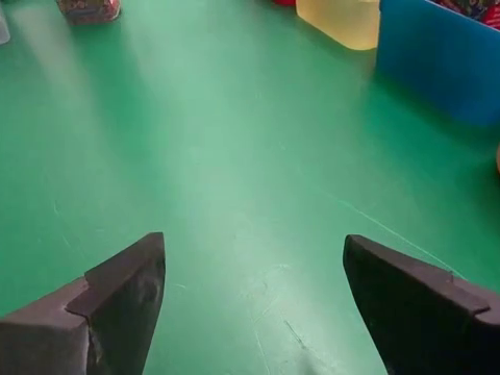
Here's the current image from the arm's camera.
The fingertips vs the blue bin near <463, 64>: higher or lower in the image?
The fingertips are lower in the image.
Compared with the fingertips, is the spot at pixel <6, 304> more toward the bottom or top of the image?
The spot at pixel <6, 304> is nearer the bottom of the image than the fingertips.
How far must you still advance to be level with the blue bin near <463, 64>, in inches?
5.4 inches ahead.
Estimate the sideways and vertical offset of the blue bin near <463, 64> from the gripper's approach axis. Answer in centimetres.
The gripper should go 14.3 centimetres right and 5.6 centimetres up.
